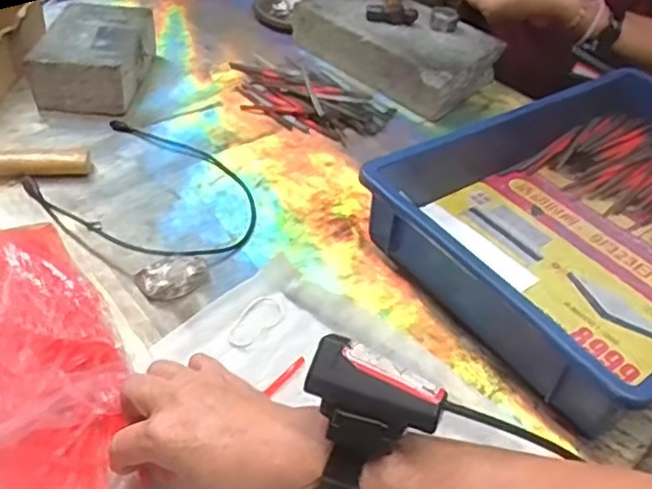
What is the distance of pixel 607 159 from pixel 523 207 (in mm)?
124

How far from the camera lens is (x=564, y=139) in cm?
73.7

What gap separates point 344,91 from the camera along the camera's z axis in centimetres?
79.5

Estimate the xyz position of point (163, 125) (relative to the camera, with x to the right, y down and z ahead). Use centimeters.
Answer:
(-17.5, -12.7, 70.7)

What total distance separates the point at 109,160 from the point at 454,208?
0.35 meters

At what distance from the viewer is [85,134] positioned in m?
0.68

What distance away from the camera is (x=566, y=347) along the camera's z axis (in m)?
0.45

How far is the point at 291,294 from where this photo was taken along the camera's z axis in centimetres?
54.5

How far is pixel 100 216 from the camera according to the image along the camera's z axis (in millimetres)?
599

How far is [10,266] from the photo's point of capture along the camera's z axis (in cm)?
44.4

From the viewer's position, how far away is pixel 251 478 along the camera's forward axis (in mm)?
353

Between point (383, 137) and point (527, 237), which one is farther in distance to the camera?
point (383, 137)

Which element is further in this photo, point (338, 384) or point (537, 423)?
point (537, 423)

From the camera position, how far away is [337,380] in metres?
0.33

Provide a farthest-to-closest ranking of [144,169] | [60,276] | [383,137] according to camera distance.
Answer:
[383,137] → [144,169] → [60,276]

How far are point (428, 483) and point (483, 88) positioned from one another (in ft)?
2.10

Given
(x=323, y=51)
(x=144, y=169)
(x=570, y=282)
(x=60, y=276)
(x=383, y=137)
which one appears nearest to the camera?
(x=60, y=276)

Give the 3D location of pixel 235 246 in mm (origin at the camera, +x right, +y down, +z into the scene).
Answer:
(-80, 2, 590)

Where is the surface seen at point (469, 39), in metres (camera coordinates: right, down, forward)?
(0.184, -0.263, 0.838)

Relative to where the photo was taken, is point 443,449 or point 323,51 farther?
point 323,51

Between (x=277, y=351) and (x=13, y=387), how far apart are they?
18.5 centimetres

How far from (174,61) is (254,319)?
1.474ft

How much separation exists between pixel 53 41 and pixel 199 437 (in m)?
0.54
